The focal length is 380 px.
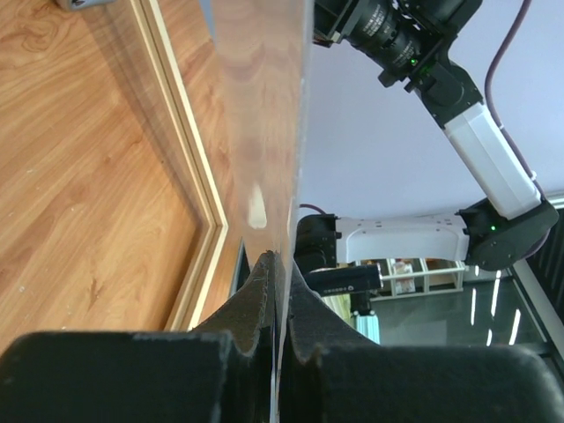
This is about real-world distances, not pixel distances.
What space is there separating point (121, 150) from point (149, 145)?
5.1cm

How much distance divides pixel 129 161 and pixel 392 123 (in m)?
0.618

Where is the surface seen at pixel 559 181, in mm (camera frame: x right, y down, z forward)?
(644, -71, 880)

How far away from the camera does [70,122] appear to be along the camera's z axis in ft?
0.935

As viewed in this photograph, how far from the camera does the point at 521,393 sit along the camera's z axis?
0.101ft

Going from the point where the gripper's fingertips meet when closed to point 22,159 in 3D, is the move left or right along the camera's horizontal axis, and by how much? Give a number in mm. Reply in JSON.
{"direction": "left", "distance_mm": 162}

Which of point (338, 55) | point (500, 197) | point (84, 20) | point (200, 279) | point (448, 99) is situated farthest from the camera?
point (338, 55)

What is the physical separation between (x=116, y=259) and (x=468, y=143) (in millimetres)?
418

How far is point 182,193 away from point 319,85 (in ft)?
1.451

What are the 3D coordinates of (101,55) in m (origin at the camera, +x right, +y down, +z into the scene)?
(-0.160, -0.138, 0.336)

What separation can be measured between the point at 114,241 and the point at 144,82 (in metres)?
0.186

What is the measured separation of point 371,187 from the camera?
0.933m

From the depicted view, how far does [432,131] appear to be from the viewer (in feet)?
2.707

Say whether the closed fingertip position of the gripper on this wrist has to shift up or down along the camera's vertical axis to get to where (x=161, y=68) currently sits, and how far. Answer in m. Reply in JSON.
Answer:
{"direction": "up", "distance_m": 0.153}

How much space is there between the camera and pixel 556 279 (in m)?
3.842

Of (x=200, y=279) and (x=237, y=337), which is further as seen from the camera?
(x=200, y=279)

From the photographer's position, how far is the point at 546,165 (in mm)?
854

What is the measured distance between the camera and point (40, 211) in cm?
24.4

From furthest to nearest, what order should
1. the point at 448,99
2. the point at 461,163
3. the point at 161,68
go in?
the point at 461,163 > the point at 448,99 > the point at 161,68

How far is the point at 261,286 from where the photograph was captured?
0.104 m

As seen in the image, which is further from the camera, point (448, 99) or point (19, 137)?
point (448, 99)

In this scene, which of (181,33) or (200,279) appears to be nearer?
(200,279)

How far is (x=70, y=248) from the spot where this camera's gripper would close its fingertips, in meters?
0.185

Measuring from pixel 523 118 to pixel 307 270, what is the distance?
57.5 centimetres

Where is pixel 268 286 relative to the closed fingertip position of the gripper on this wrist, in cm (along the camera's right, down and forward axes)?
(-0.2, 0.2, -4.4)

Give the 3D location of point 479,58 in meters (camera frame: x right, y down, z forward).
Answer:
(0.368, -0.285, 0.708)

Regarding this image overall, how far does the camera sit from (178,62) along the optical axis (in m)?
0.495
